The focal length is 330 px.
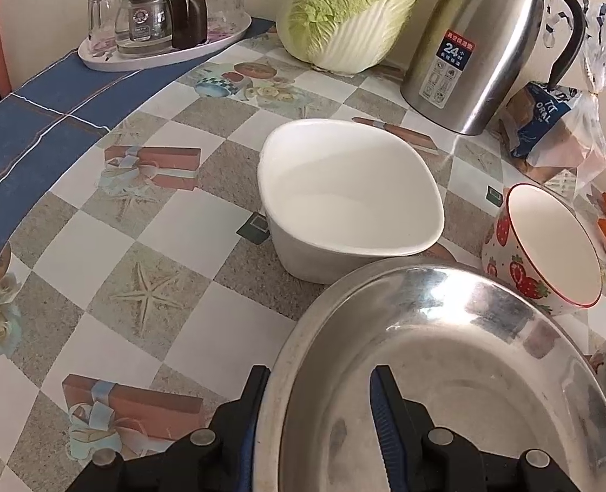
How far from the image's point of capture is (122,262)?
0.199m

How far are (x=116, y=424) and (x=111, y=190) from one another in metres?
0.173

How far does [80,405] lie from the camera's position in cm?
14.4

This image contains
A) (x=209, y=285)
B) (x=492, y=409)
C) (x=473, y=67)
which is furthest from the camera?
(x=473, y=67)

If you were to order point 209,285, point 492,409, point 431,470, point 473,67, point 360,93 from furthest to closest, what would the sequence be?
point 360,93, point 473,67, point 209,285, point 492,409, point 431,470

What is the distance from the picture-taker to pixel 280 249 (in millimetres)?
189

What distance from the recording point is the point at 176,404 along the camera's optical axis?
0.157m

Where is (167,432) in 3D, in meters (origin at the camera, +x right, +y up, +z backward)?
(-0.075, -0.098, -0.147)

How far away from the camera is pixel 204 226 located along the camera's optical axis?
0.735 ft

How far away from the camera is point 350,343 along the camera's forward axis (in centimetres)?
14.1

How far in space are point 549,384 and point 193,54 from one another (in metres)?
0.486

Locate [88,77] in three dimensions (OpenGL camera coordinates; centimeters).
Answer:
(-28.0, 23.1, -32.8)

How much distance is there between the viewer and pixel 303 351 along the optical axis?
4.23 inches

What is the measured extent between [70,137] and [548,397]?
0.451 m

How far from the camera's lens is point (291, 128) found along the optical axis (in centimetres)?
20.3

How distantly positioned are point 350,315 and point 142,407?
12.5 cm

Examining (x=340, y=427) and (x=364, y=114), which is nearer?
(x=340, y=427)

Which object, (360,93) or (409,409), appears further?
(360,93)

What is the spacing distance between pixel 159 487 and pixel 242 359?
126 mm

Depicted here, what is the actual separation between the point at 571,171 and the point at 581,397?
0.283 metres

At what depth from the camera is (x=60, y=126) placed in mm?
268

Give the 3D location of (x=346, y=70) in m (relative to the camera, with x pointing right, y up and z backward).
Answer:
(0.049, 0.215, -0.362)

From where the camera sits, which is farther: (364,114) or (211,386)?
(364,114)
